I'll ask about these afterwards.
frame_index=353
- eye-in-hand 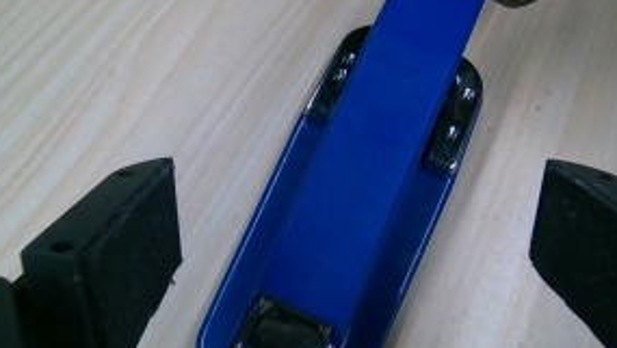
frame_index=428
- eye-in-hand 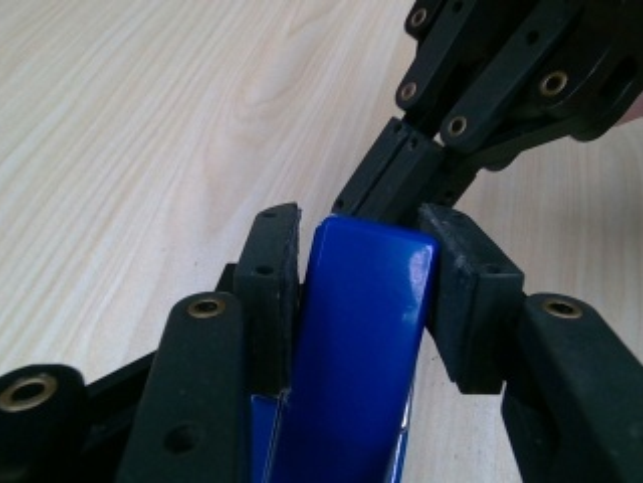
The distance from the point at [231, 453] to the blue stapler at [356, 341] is 3.7 centimetres.
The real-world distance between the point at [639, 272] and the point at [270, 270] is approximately 18.8 centimetres.
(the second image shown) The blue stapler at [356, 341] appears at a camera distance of 8.0 centimetres.
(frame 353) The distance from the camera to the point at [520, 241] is 15.5 centimetres.
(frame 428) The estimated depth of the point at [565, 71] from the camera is 8.6 centimetres.
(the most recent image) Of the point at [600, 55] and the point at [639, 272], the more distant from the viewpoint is the point at [639, 272].
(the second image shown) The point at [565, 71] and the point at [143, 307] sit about 17.0 centimetres from each other.
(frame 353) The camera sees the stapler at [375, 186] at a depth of 11.6 centimetres.
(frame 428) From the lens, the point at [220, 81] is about 26.4 centimetres away.
